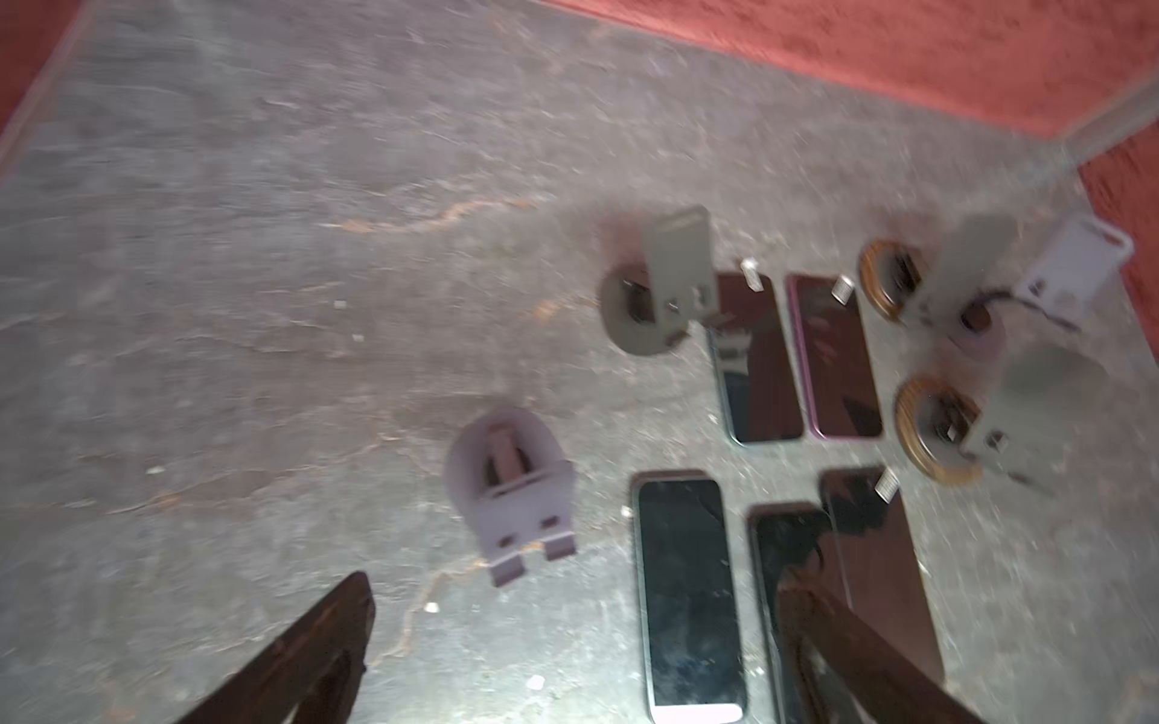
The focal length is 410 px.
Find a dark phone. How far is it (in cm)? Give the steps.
Location: (746, 340)
Edge pixels: (732, 273), (768, 441)
Span in the image = √((768 - 732)² + (441 - 273)²) = 172 px
Physical span ≈ 14.4 cm
Distance = focal length × physical span / span in the image = 410 × 14.4 / 172 = 34.3 cm
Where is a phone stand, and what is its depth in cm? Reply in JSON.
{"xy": [658, 295], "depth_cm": 28.8}
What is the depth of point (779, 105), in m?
0.478
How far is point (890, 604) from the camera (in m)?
0.314
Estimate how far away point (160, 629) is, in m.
0.231
